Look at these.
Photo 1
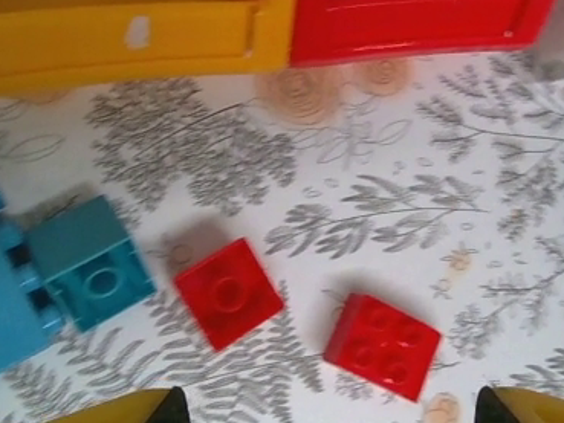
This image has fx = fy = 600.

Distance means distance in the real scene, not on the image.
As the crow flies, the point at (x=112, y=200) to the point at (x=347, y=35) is 11 cm.
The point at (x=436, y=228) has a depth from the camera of 27 cm.
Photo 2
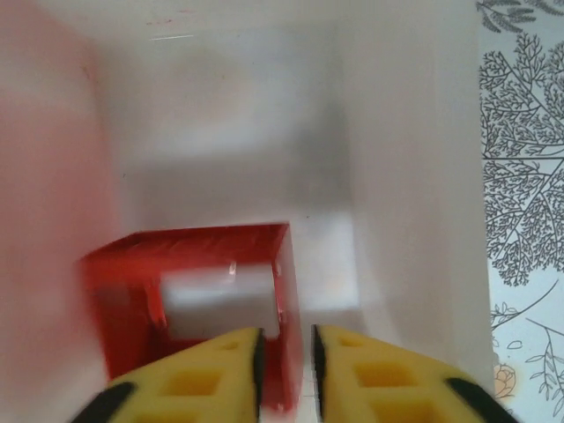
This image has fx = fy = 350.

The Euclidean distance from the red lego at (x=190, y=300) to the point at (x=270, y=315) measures 4 cm.
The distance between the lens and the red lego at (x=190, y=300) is 15 cm.
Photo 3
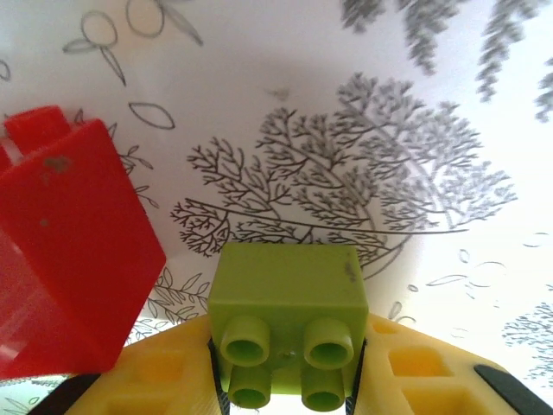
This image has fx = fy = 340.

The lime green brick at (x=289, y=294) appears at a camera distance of 7 cm.
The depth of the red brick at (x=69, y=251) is 6 cm.
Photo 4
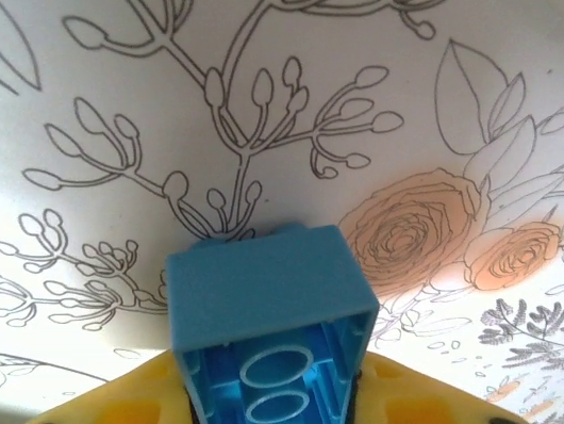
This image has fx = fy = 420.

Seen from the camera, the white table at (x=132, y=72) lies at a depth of 6 cm.
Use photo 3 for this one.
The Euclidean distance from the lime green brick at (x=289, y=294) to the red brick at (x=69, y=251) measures 4 cm.
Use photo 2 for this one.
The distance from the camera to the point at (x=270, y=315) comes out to 15 cm.
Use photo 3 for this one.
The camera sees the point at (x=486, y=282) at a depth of 9 cm.
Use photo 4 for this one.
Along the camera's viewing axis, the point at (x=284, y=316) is 7 cm out.
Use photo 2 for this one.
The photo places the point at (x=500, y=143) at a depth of 15 cm.
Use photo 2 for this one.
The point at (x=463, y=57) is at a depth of 14 cm.
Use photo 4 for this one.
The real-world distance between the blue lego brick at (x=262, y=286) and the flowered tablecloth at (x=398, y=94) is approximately 4 cm.
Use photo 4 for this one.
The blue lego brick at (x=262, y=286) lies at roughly 7 cm from the camera.
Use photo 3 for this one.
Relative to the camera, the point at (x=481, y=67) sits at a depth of 6 cm.
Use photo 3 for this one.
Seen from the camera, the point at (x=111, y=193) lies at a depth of 7 cm.
